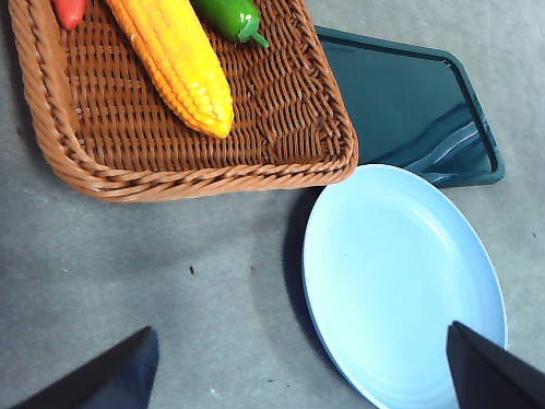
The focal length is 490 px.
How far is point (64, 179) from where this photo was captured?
0.235 m

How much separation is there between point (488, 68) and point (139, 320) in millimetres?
543

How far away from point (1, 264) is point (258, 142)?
0.594 ft

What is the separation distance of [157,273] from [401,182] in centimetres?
21.8

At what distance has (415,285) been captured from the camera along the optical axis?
0.397 metres

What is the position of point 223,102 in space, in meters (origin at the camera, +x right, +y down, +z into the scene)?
(-0.030, -0.063, 0.308)

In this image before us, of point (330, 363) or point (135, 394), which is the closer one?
point (135, 394)

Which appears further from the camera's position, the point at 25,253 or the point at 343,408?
the point at 343,408

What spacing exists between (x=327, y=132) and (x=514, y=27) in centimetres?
52.6

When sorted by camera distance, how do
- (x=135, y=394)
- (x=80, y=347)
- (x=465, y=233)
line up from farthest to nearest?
(x=465, y=233), (x=80, y=347), (x=135, y=394)

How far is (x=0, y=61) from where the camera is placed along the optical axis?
0.305 m

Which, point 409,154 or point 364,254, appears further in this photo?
point 409,154

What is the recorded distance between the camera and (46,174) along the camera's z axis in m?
0.291

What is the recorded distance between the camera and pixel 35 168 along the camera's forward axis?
11.38 inches

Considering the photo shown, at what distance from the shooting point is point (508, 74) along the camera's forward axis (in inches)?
25.32

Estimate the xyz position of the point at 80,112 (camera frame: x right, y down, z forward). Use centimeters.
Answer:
(-11.4, -5.5, 30.6)

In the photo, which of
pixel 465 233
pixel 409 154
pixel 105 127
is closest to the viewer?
pixel 105 127

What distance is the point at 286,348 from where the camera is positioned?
1.050ft

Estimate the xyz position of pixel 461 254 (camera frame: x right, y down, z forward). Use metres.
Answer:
(0.166, 0.044, 0.427)

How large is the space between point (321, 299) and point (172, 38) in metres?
0.193

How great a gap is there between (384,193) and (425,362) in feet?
0.451

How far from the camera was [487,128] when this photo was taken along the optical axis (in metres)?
0.546

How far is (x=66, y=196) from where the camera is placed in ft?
0.955
